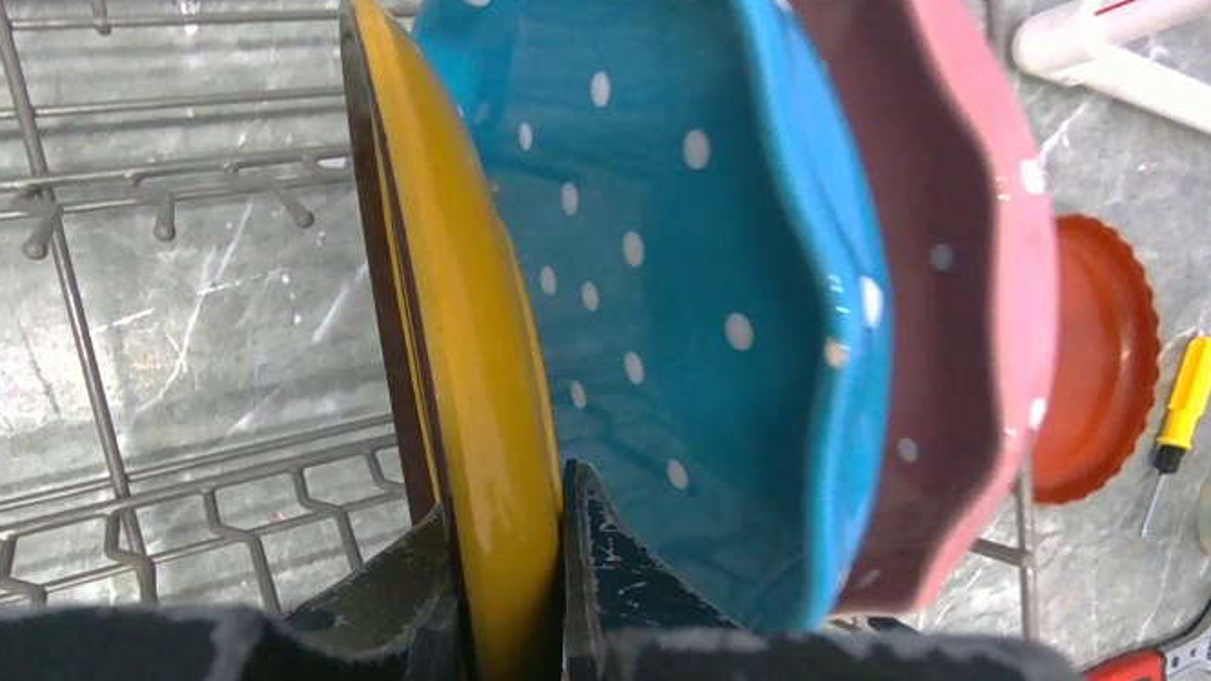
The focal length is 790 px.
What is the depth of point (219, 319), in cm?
29.5
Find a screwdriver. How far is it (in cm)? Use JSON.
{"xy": [1202, 352], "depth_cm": 53.5}
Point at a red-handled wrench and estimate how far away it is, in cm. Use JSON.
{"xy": [1128, 680], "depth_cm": 52.0}
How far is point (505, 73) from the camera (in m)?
0.216
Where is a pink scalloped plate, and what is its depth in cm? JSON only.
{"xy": [940, 130], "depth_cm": 13.9}
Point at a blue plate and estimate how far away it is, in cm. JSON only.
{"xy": [623, 57], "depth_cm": 16.8}
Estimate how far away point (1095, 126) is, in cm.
48.9
